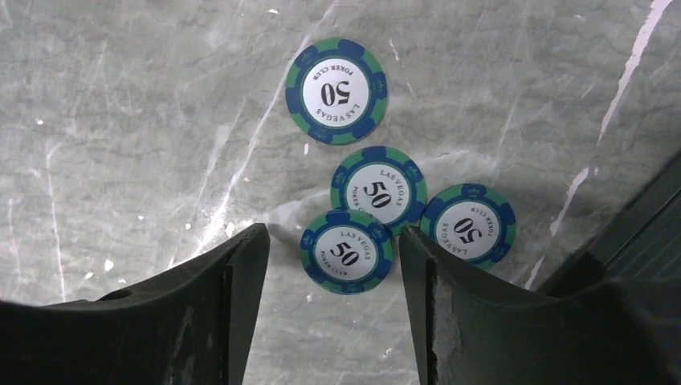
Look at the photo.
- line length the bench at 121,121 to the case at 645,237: 20.7 cm
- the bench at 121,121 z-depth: 15.0 cm
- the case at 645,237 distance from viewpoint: 11.8 cm
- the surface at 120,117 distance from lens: 14.9 cm
